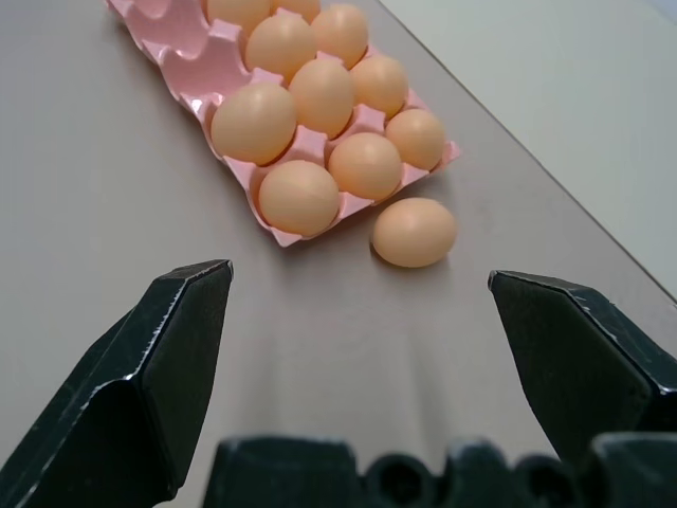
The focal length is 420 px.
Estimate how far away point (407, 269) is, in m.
0.228
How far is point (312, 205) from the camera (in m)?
0.197
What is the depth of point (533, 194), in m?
0.285
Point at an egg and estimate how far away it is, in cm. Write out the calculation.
Position in the image: (415, 230)
Endpoints: (373, 232), (456, 232)
Size in pixels = 456 - 373 = 83 px
True size ≈ 4.3 cm
Distance = focal length * true size / size in pixels = 420 * 4.3 / 83 = 21.8 cm
